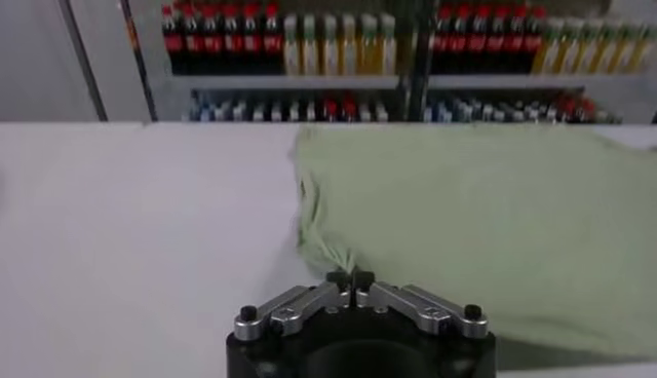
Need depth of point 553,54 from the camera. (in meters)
I'd say 1.271 m.

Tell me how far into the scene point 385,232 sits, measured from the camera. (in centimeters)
Estimated at 37.4 cm.

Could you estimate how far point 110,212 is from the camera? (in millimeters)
It's roughly 396 mm from the lens.

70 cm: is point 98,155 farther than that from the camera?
no

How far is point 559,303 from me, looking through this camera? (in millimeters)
That's 295 mm.

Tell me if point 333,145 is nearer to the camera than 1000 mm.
yes

